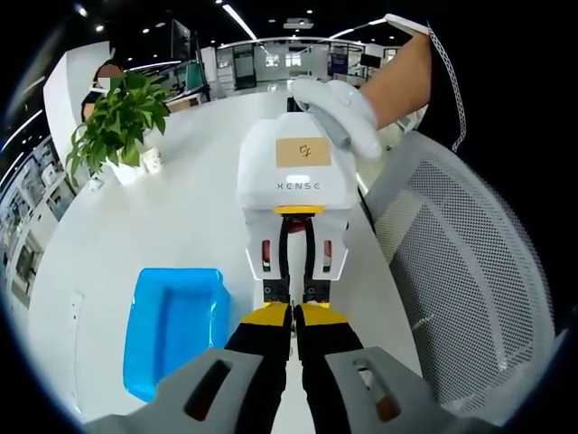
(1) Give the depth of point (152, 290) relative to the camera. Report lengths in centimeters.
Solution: That's 18.7 cm.
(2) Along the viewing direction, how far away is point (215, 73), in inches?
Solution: Roughly 156.3 in from the viewpoint.
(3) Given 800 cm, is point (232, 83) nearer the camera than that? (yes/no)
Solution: yes
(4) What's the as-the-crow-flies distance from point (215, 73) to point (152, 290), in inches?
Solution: They're about 238.3 in apart.
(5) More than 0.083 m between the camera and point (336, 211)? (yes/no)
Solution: yes
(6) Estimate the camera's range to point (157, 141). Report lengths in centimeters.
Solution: Its depth is about 68.7 cm.
